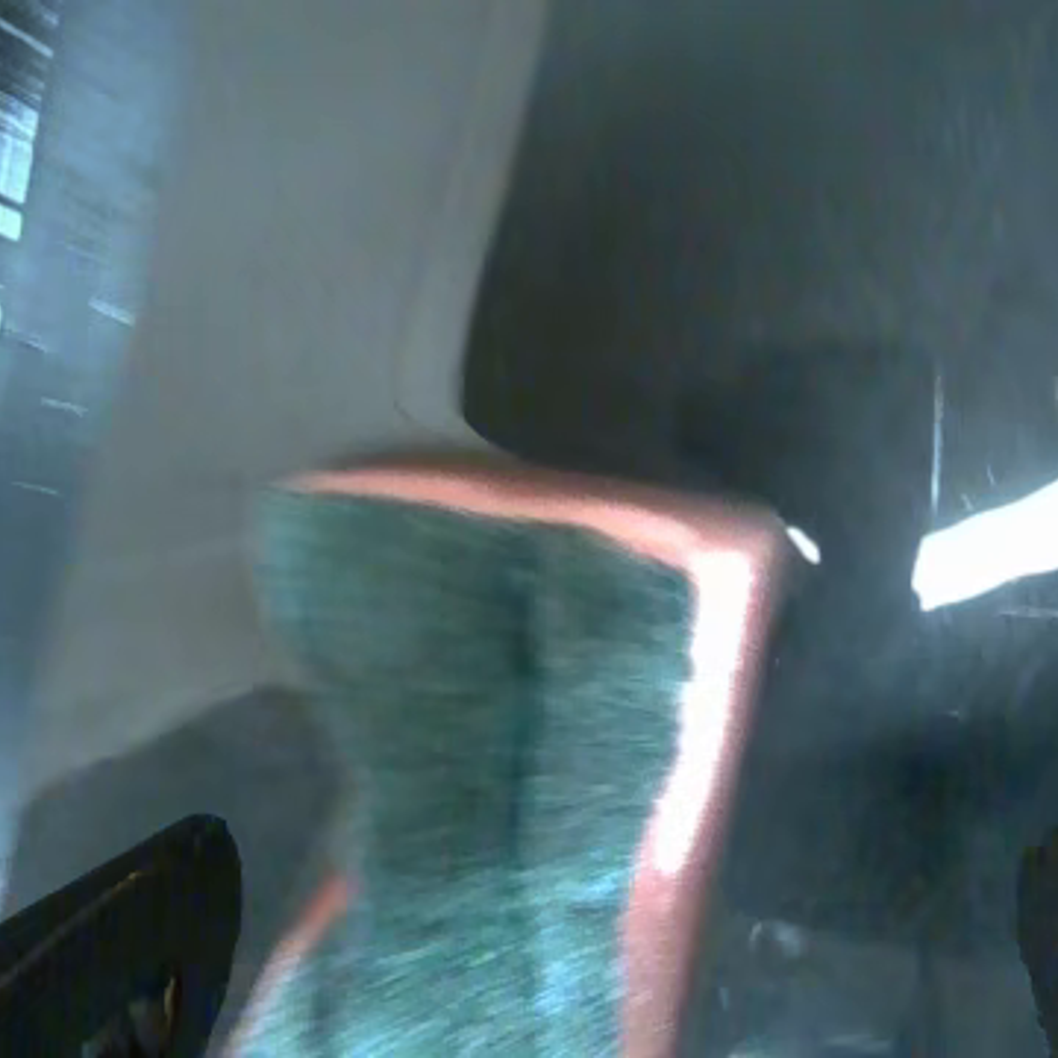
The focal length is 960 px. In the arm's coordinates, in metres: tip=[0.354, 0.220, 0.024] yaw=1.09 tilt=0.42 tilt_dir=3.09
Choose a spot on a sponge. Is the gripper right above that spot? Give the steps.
Sponge: pixel (515, 733)
Where the gripper would land: (624, 867)
Gap right in the picture ~ -0.011 m
Gap up in the picture ~ 0.014 m
Picture right, in the arm's axes = (cos(yaw), sin(yaw)) = (cos(1.09), sin(1.09)) = (0.462, 0.887)
Picture up, in the arm's axes = (-sin(yaw), cos(yaw)) = (-0.887, 0.462)
Move = gap right * picture right + gap up * picture up = -0.011 * (0.462, 0.887) + 0.014 * (-0.887, 0.462) = (-0.018, -0.003) m
New position = tip + move = (0.354, 0.220) + (-0.018, -0.003) = (0.336, 0.217) m
Distance to move = sqrt((-0.018)**2 + (-0.003)**2) = 0.018 m
Lined up (within 0.02 m)? 0.018 < 0.02, so yes
